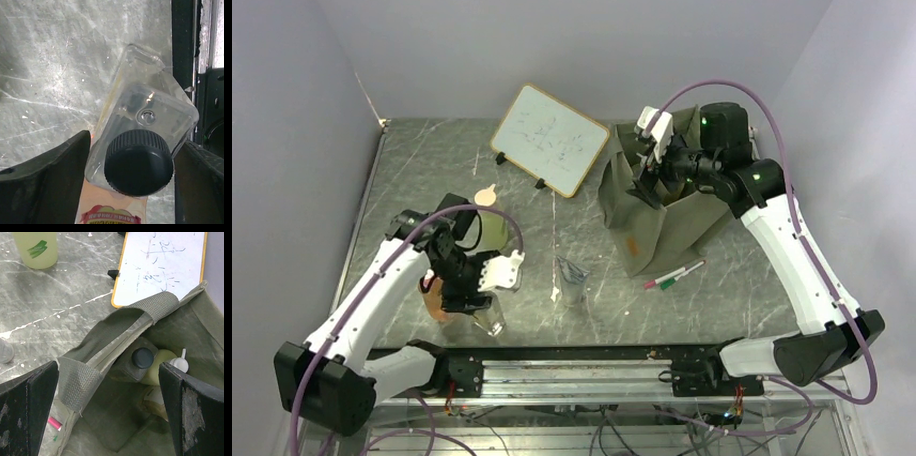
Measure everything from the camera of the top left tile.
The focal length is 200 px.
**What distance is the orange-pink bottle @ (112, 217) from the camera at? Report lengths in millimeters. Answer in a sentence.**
The distance from the camera to the orange-pink bottle @ (112, 217) is 154 millimetres.

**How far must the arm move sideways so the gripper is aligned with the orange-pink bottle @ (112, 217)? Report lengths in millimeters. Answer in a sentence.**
The lateral move that lines the hand up with the orange-pink bottle @ (112, 217) is 16 millimetres left.

